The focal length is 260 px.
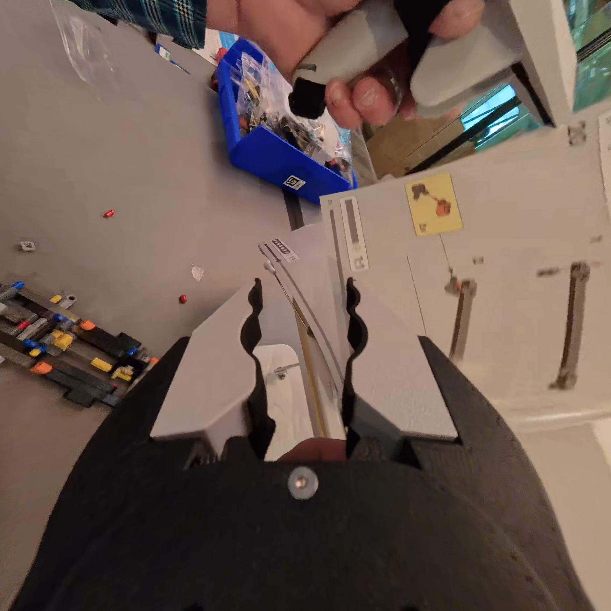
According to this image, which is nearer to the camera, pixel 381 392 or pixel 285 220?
pixel 381 392

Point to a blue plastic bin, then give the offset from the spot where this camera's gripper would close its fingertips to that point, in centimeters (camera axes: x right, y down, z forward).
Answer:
(275,156), offset (-5.6, -25.6, 31.4)

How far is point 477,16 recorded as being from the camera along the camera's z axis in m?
0.12

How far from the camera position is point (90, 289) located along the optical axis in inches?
10.58

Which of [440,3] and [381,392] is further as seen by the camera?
[440,3]

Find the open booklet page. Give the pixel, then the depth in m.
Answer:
(496,297), 0.144 m

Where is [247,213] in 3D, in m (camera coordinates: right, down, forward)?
(-0.106, -0.168, 0.467)

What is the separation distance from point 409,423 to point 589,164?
162 millimetres

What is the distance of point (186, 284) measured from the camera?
0.34m

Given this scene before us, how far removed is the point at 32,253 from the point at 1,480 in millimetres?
193

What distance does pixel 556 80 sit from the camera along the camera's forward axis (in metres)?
0.12

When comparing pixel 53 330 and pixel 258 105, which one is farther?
pixel 258 105

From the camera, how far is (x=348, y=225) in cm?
16.5

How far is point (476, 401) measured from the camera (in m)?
0.07

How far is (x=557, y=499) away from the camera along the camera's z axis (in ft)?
0.56

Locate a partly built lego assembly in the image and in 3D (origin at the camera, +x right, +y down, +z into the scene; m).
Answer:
(66, 343), at (-0.211, 0.034, 0.227)

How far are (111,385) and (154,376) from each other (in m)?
0.23

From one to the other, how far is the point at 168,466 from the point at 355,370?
0.05 m

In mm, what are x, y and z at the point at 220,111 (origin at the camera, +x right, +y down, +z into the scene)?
(-168, -384, 509)

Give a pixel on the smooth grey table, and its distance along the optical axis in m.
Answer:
[116, 165], 0.331 m

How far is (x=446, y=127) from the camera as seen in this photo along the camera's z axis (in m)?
2.65
